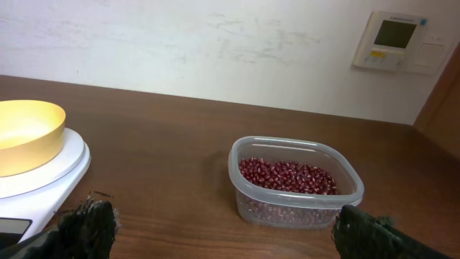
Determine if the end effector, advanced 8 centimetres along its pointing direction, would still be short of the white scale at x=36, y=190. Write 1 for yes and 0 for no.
1
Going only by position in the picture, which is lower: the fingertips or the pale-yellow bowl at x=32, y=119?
the fingertips
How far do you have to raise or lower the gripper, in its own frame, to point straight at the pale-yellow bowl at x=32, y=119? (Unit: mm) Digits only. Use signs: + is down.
50
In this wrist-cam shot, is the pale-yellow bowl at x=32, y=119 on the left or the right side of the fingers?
left
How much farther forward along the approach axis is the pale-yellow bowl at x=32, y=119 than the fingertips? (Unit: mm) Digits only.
225
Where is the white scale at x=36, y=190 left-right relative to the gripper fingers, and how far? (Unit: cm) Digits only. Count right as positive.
-22.2
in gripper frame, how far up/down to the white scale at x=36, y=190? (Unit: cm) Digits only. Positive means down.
10.4
